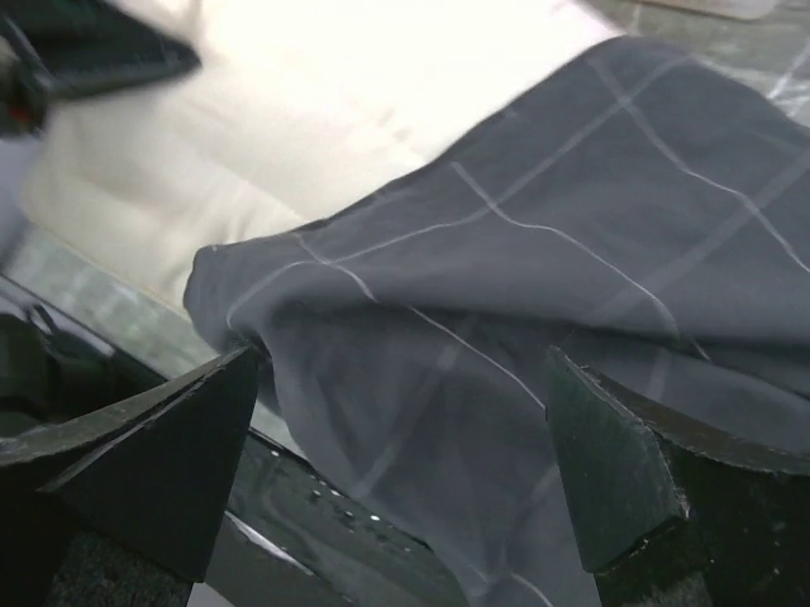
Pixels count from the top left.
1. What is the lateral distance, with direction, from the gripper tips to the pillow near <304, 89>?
left 2.2 in
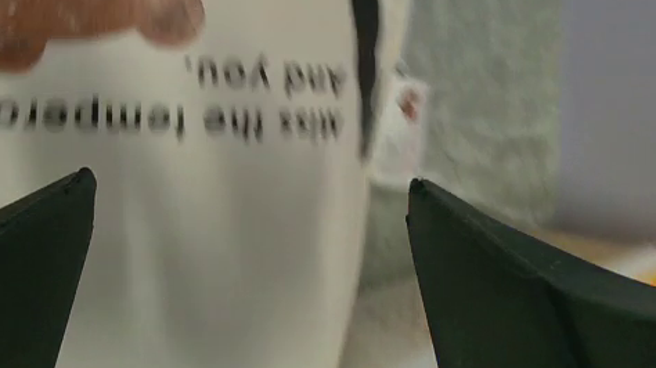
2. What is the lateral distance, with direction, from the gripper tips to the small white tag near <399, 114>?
right 3.3 in
